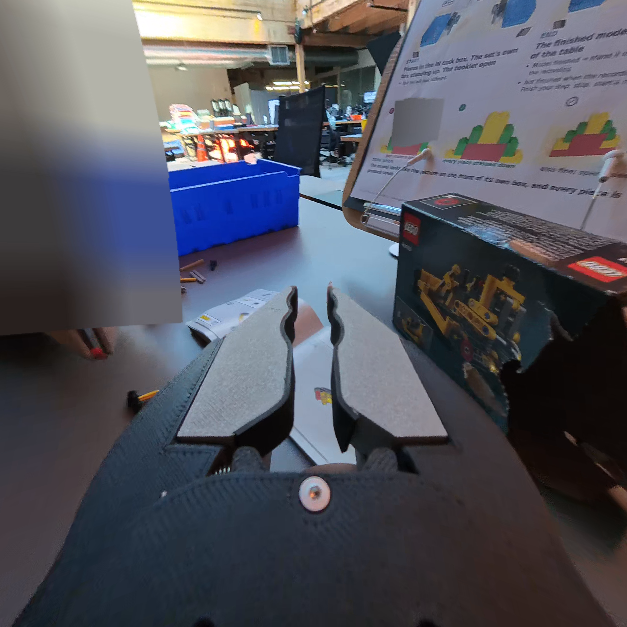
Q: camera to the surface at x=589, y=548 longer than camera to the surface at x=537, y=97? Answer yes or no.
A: no
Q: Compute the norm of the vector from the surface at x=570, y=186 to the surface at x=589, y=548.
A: ~23.4 centimetres
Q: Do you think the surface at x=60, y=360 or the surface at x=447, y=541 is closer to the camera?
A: the surface at x=447, y=541
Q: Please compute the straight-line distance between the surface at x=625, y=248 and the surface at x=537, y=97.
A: ~19.2 centimetres
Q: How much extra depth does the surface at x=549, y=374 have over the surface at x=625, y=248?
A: ~2.2 centimetres
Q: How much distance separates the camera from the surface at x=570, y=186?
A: ~20.3 centimetres
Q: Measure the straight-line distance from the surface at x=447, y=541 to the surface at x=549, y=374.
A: ~13.3 centimetres
